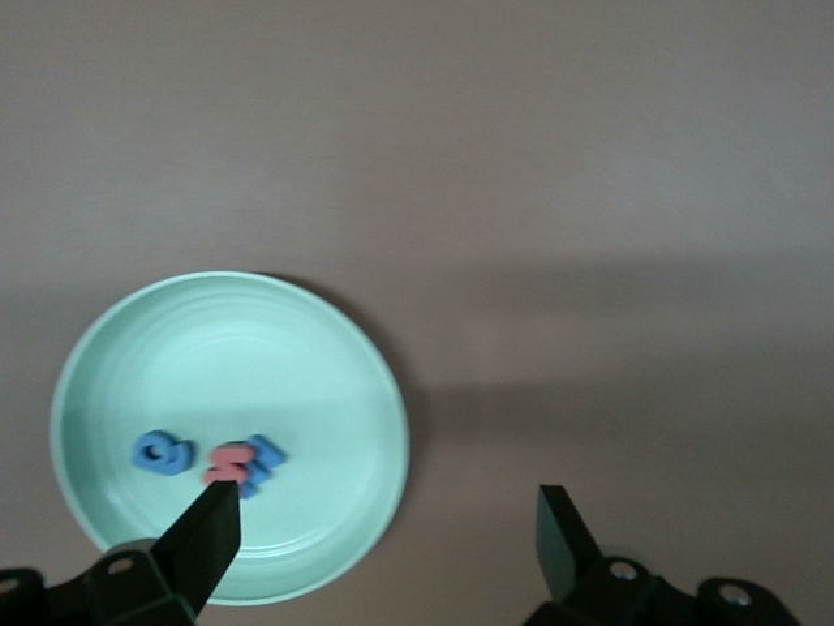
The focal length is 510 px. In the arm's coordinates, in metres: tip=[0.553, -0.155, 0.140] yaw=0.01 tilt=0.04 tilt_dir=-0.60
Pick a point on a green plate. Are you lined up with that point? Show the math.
Green plate: at (235, 339)
Where the gripper would land: (395, 406)
Error right in the image ≈ -0.095 m
Error up in the image ≈ 0.036 m
Image right, in the arm's axes = (cos(yaw), sin(yaw)) = (cos(0.01), sin(0.01)) = (1.000, 0.010)
Image up, in the arm's axes = (-sin(yaw), cos(yaw)) = (-0.010, 1.000)
Move = error right × image right + error up × image up = -0.095 × (1.000, 0.010) + 0.036 × (-0.010, 1.000) = (-0.095, 0.035) m
Target = tip + move = (0.553, -0.155) + (-0.095, 0.035) = (0.458, -0.120) m
Distance to move = √((-0.095)² + 0.035²) = 0.101 m
Lined up (within 0.02 m)? 0.101 ≥ 0.02, so no
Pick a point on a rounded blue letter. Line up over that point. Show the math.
Rounded blue letter: at (160, 454)
Where the gripper would land: (395, 406)
Error right in the image ≈ -0.144 m
Error up in the image ≈ -0.035 m
Image right, in the arm's axes = (cos(yaw), sin(yaw)) = (cos(0.01), sin(0.01)) = (1.000, 0.010)
Image up, in the arm's axes = (-sin(yaw), cos(yaw)) = (-0.010, 1.000)
Move = error right × image right + error up × image up = -0.144 × (1.000, 0.010) + (-0.035) × (-0.010, 1.000) = (-0.144, -0.036) m
Target = tip + move = (0.553, -0.155) + (-0.144, -0.036) = (0.409, -0.191) m
Distance to move = √((-0.144)² + (-0.036)²) = 0.148 m
Lined up to begin with (within 0.02 m)? 0.148 ≥ 0.02, so no
